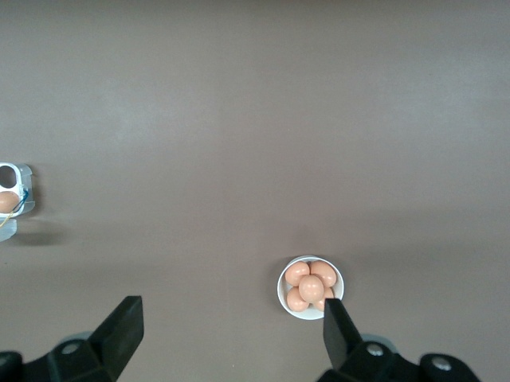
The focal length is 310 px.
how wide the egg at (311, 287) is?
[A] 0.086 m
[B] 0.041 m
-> [B] 0.041 m
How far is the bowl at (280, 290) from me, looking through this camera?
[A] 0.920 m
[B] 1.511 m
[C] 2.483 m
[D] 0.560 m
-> [D] 0.560 m
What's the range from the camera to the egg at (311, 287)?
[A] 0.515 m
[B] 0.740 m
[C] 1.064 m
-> [A] 0.515 m
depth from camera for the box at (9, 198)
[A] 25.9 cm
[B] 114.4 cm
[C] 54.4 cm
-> [C] 54.4 cm
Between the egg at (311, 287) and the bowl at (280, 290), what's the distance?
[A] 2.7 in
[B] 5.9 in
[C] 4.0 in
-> [A] 2.7 in
